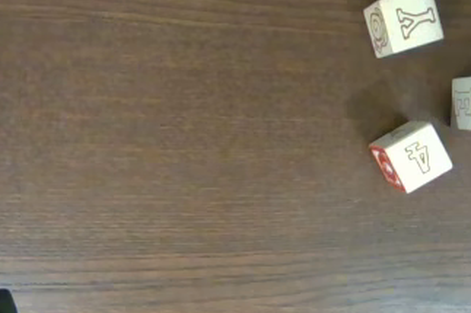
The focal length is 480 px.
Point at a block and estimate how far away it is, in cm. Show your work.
Position in the image: (410, 155)
Endpoints: (396, 130), (426, 182)
Apparent span = √((426 - 396)² + (182 - 130)²) = 60 px
Real span ≈ 3.3 cm
Distance from the camera = focal length × real span / apparent span = 480 × 3.3 / 60 = 26.4 cm
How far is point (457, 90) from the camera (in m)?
0.28
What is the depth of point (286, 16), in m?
0.28
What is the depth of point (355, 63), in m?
0.29
